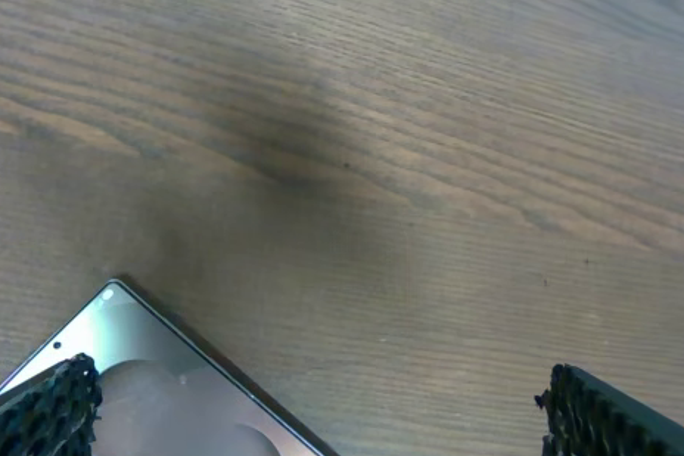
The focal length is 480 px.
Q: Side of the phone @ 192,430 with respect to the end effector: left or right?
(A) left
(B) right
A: (A)
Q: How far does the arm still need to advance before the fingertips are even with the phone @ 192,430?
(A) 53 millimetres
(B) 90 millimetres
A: (B)
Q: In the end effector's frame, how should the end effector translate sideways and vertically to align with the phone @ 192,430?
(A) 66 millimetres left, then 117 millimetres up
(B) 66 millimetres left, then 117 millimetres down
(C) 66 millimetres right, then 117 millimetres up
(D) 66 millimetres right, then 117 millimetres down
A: (B)
